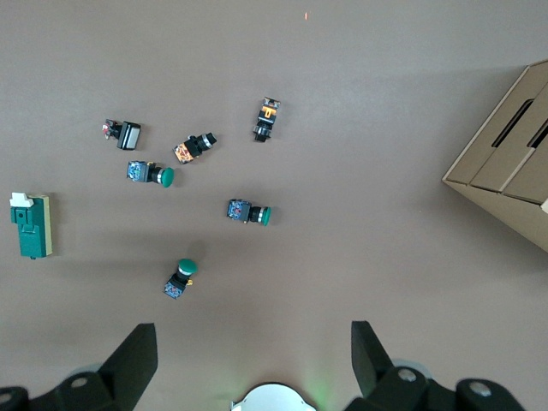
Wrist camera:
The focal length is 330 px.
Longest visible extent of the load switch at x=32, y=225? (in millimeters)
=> 125 millimeters
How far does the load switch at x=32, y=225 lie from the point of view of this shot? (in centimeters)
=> 62.8 centimeters
